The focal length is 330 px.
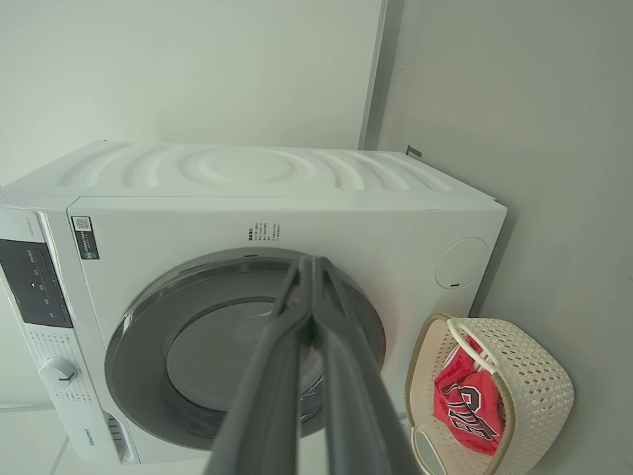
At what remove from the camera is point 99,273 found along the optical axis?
0.34 metres

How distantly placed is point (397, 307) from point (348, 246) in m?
0.13

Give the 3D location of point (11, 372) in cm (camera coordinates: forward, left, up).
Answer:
(89.7, 91.2, -40.6)

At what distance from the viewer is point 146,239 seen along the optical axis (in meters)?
0.33

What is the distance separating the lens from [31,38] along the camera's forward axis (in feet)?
1.99

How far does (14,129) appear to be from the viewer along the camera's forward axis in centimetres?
64.8

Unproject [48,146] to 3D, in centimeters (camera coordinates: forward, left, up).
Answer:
(67.9, 59.8, 20.3)

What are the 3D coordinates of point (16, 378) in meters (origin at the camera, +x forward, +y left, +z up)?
(0.898, 0.895, -0.423)

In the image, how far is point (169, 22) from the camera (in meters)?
0.67

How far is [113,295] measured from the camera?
347mm

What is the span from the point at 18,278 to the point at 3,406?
924 millimetres

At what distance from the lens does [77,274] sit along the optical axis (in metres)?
0.34

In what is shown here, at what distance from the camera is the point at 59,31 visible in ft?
2.03

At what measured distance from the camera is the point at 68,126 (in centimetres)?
69.0

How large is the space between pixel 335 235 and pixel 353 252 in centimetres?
3.2
